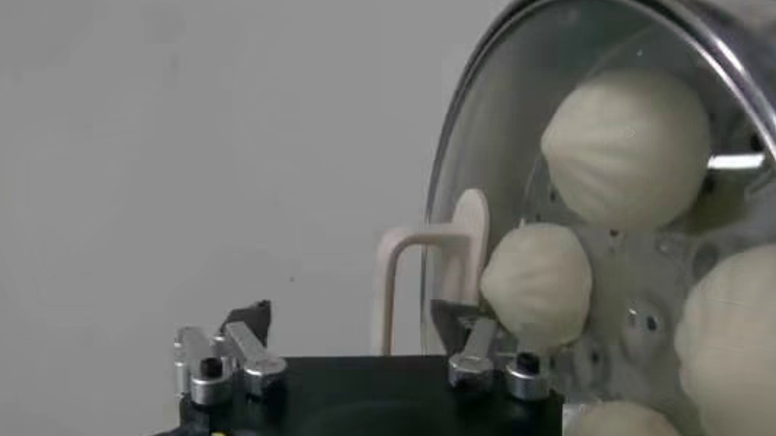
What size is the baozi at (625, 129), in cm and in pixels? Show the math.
True size ≈ 7.2 cm
Endpoints: (625, 70), (625, 228)
Size in the image = 228 - 70 = 158 px
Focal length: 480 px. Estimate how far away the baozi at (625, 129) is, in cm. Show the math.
Depth = focal length × true size / size in the image = 480 × 7.2 / 158 = 21.9 cm
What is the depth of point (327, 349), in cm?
53.4
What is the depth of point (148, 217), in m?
0.515
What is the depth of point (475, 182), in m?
0.336
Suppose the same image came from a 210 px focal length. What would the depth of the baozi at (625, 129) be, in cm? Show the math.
Depth = focal length × true size / size in the image = 210 × 7.2 / 158 = 9.6 cm
